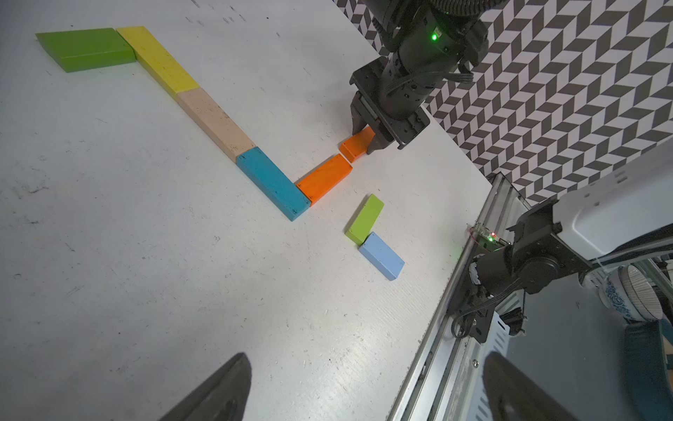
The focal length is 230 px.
Check: the orange block at pixel column 333, row 171 lies to the left of the end effector?
Yes
Lateral shift needed to align the end effector with the yellow block at pixel column 153, row 56, in centimetres?
Left 22.6 cm
Vertical misalignment, gripper frame, to the yellow block at pixel column 153, row 56: how much and which way, in centimetres?
Up 12.6 cm
